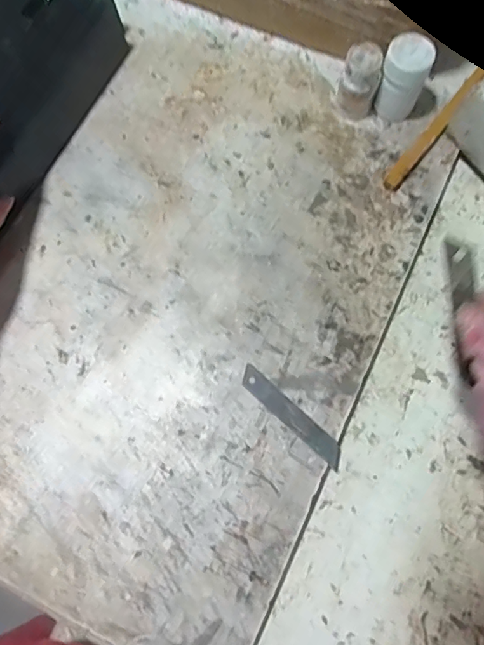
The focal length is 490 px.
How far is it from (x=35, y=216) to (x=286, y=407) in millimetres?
286

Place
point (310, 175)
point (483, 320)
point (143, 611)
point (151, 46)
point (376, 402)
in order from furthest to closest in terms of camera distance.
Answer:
1. point (151, 46)
2. point (310, 175)
3. point (376, 402)
4. point (143, 611)
5. point (483, 320)

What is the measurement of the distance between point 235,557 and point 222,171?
0.327 m

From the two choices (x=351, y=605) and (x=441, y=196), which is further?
(x=441, y=196)

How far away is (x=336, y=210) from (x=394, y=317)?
4.23 inches

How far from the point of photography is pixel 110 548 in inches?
14.73

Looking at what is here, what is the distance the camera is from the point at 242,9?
0.484 m

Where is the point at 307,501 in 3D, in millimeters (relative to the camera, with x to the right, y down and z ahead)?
(50, 136, 375)

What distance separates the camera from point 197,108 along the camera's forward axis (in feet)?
1.555

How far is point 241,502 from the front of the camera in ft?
1.240

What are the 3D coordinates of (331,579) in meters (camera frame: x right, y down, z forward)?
(0.068, 0.196, 0.376)

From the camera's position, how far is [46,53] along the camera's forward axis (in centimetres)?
44.1

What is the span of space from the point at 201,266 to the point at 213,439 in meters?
0.148

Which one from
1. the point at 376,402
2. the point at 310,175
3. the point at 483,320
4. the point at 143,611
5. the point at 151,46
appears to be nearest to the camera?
the point at 483,320

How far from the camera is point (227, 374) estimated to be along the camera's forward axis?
404mm

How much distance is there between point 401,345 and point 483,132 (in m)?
0.193

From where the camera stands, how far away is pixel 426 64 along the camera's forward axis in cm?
40.5

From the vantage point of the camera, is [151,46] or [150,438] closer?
[150,438]

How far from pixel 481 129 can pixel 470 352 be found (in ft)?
0.764

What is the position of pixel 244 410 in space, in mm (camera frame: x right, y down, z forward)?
(2, 71, 397)

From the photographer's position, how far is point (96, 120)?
47.5 centimetres

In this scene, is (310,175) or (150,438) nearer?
(150,438)

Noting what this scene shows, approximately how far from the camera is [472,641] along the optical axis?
14.21 inches
